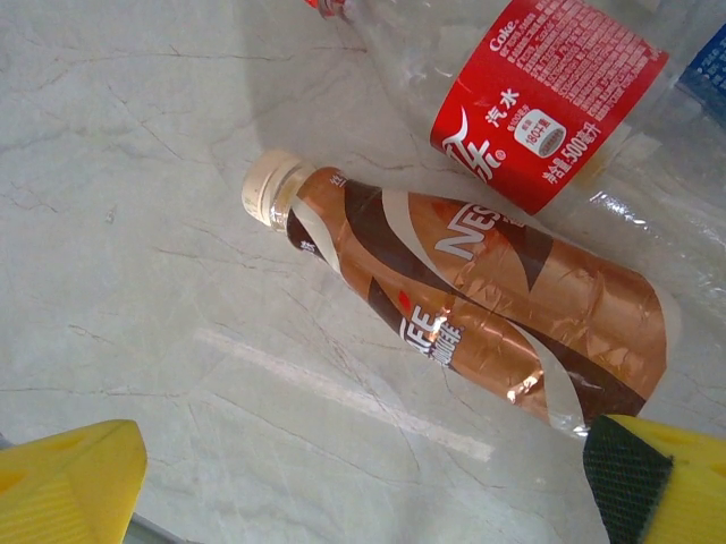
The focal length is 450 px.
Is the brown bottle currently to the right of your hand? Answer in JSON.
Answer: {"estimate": true}
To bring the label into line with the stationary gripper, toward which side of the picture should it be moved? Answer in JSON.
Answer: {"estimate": "left"}
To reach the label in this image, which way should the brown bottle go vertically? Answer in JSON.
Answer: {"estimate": "up"}
